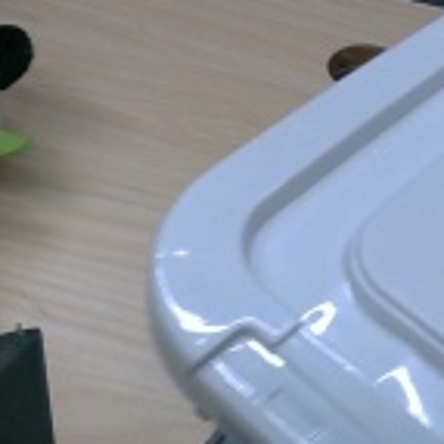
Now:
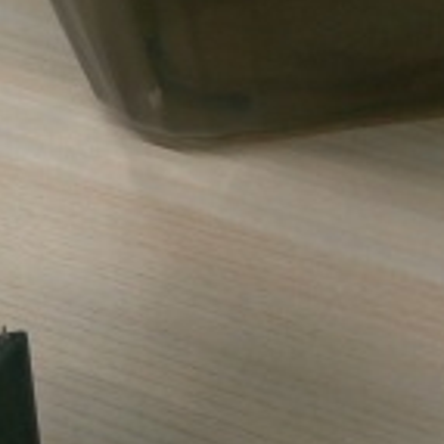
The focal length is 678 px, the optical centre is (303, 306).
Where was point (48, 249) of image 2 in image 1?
out of view
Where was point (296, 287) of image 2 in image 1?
out of view
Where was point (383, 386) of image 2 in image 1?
out of view
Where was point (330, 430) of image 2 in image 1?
out of view
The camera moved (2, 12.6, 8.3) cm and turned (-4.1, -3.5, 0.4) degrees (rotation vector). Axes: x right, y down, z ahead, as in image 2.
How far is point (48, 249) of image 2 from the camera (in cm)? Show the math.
Match in image 1: out of view, so can't triangulate
Estimated depth: about 13.6 cm
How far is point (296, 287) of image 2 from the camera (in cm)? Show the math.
Match in image 1: out of view, so can't triangulate
Estimated depth: about 13.1 cm
